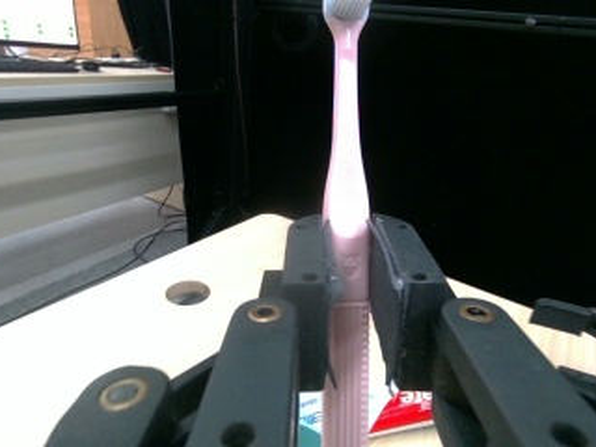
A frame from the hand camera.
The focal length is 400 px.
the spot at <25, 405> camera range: 31.2 centimeters
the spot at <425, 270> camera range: 7.4 centimeters
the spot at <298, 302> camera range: 7.3 centimeters
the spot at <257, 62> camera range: 137.7 centimeters
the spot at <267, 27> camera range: 132.3 centimeters
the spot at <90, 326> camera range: 39.5 centimeters
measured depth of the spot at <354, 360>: 9.2 centimeters
